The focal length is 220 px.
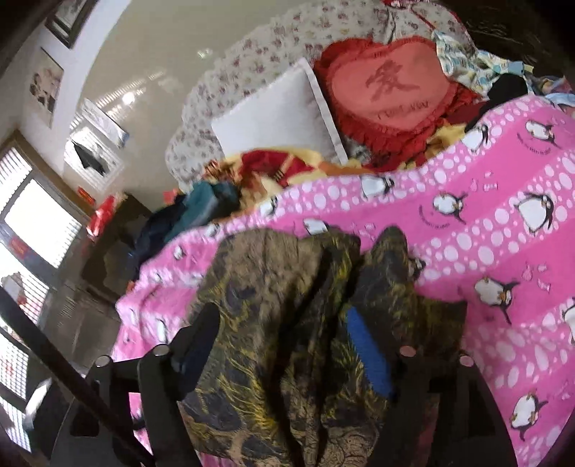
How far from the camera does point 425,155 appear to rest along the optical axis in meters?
0.361

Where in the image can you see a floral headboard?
(259, 47)

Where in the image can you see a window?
(32, 223)

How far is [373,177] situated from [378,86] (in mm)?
303

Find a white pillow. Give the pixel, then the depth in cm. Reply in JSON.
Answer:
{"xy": [283, 119], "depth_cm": 52.9}

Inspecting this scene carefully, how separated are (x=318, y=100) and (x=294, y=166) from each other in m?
0.227

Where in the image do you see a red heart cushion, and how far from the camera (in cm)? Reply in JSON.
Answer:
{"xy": [388, 89], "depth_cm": 36.7}

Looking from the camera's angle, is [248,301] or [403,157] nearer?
[248,301]

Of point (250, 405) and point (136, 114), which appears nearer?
point (250, 405)

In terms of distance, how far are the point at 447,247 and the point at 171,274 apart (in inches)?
20.72

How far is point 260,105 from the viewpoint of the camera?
1.791 feet

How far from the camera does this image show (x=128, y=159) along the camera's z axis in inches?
49.44

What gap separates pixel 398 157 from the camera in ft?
1.407

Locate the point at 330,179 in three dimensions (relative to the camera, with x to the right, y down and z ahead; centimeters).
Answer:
(7.1, -10.4, 31.8)

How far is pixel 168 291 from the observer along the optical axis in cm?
38.8

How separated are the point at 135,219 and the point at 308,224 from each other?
1904 mm

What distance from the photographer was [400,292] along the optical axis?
0.423ft

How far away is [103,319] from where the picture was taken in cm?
182.8

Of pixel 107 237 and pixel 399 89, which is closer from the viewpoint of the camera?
pixel 399 89

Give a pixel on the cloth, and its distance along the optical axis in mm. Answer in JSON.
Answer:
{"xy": [287, 323], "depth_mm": 159}

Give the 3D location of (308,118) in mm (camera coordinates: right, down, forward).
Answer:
(67, -347, 512)

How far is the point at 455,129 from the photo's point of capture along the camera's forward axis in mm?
264
